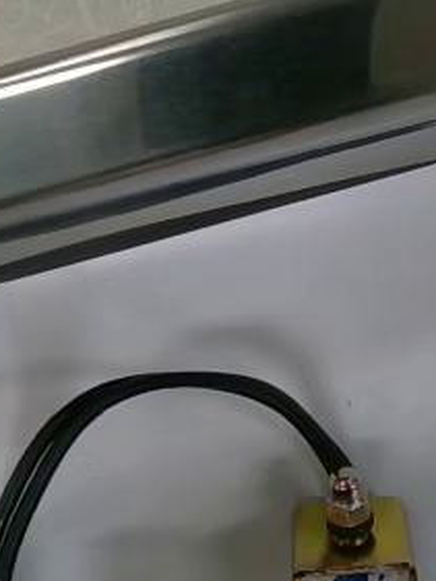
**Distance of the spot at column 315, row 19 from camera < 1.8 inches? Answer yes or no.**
no

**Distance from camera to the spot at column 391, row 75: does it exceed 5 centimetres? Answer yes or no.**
yes

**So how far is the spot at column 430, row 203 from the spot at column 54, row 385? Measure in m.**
Estimated: 0.056 metres.

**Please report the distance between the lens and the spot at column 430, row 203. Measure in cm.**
10.4 centimetres.

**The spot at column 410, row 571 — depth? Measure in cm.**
About 10.3 centimetres from the camera.

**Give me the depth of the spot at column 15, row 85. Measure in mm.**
Looks like 73 millimetres.

